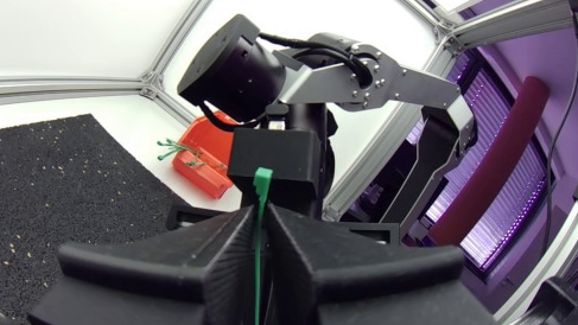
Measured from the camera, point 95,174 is 13.5 inches away.
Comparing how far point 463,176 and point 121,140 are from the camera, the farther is point 463,176.
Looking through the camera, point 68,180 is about 11.3 inches away.
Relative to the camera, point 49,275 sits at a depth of 6.8 inches.
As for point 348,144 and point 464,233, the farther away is point 464,233.
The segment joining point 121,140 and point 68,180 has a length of 8.6 inches.
